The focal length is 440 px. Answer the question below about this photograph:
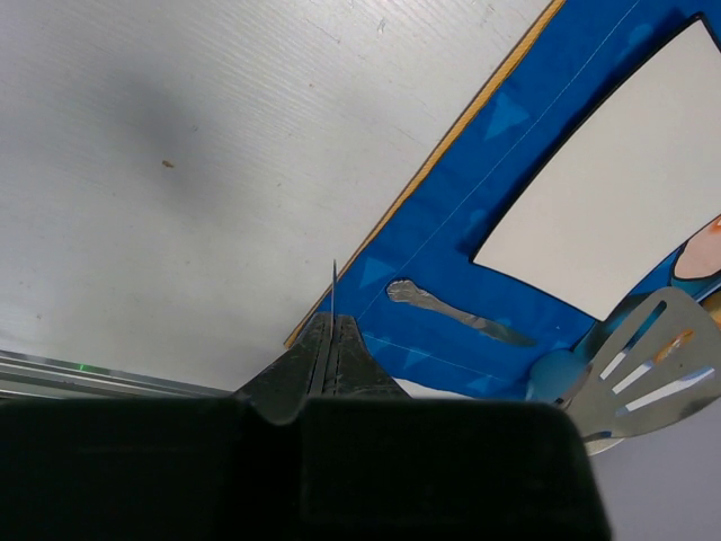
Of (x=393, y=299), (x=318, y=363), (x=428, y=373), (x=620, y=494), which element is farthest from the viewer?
(x=620, y=494)

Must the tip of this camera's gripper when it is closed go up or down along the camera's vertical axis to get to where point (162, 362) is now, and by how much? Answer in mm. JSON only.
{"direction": "down", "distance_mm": 62}

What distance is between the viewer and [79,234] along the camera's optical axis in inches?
11.58

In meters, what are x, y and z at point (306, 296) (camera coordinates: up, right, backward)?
(-0.019, -0.039, -0.380)

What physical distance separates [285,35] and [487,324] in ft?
1.101

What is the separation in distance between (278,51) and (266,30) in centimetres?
1.2

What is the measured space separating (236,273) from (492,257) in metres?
0.211

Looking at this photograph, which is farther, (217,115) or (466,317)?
(466,317)

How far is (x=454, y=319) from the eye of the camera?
0.444m

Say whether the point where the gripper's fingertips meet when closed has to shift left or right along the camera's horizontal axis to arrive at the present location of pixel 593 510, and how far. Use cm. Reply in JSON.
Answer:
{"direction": "right", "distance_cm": 2.2}

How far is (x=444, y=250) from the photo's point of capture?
37.6 centimetres

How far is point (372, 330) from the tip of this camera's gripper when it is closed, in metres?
0.281

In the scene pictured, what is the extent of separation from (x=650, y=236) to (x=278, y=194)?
345mm

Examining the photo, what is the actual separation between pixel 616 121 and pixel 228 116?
27.1cm

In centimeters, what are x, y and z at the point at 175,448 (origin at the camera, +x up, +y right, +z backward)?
(-1.3, -1.3, -3.2)

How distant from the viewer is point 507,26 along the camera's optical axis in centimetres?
26.7

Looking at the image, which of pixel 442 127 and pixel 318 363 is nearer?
pixel 318 363

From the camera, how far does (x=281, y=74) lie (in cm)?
25.7

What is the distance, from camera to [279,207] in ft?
1.036

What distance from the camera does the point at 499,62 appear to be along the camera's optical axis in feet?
0.923

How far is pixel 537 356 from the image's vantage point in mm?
530

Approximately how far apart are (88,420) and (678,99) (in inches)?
15.90

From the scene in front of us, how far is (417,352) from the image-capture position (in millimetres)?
468

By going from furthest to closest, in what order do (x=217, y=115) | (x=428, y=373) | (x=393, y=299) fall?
(x=428, y=373)
(x=393, y=299)
(x=217, y=115)

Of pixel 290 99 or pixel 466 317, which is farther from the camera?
pixel 466 317

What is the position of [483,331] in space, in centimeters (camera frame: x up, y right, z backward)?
(-6.1, 14.0, -47.0)

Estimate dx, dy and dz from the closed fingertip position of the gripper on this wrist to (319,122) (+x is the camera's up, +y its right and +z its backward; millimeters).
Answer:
(114, -15, -132)
